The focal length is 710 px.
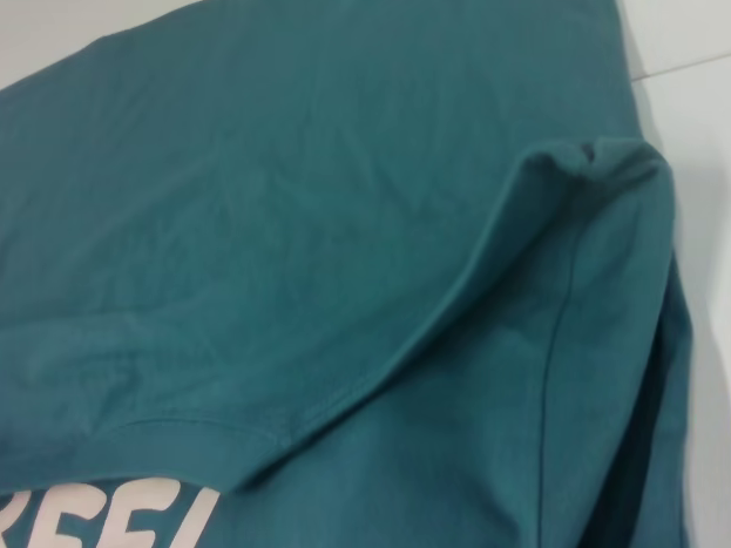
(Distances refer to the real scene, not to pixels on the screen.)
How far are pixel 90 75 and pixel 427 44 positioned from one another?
0.286 m

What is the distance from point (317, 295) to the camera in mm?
317

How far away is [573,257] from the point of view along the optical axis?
26.6cm

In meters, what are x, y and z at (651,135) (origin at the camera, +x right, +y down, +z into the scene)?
(0.118, -0.057, 0.294)

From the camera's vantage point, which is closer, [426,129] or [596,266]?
[596,266]

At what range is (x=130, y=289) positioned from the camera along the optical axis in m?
0.378

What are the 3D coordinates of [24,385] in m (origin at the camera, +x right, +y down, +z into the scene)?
(-0.174, 0.057, 0.369)

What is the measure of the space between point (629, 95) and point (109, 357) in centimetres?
27.0

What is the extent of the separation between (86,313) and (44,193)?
133mm

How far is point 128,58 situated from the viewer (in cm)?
53.1

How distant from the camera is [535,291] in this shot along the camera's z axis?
10.47 inches

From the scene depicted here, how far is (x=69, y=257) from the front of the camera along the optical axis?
41.8 centimetres

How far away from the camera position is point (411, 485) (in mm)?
244

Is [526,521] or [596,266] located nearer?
[526,521]

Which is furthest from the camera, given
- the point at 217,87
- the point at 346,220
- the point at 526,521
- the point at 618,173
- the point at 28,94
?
the point at 28,94

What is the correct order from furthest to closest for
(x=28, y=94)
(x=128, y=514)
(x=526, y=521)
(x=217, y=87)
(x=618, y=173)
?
(x=28, y=94) → (x=217, y=87) → (x=128, y=514) → (x=618, y=173) → (x=526, y=521)

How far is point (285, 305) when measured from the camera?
1.055ft

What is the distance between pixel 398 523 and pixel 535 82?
210 millimetres

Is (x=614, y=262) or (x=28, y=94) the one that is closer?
(x=614, y=262)

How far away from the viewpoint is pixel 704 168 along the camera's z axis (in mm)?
275

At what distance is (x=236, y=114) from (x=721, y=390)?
30.7 centimetres

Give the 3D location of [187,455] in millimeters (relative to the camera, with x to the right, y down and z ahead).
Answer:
(-74, 75, 296)

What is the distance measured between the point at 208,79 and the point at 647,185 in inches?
12.03
